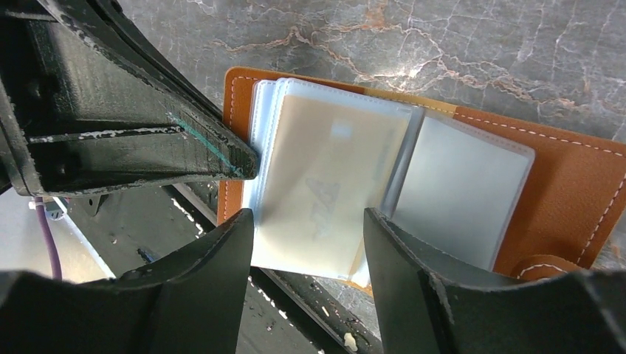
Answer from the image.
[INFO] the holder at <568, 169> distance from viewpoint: 111 mm
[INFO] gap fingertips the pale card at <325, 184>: 18 mm
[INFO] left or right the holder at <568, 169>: Right
